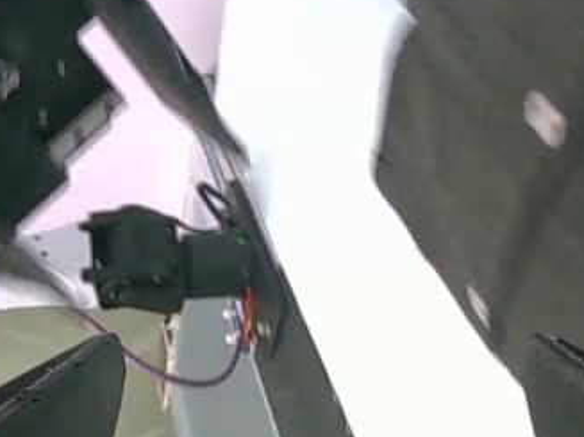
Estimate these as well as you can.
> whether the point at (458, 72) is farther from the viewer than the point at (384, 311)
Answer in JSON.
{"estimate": false}
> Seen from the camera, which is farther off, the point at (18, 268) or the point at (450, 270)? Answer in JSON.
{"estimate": "point at (450, 270)"}
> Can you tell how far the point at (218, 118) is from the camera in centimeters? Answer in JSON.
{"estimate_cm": 30.8}
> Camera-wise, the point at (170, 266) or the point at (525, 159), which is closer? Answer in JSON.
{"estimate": "point at (525, 159)"}
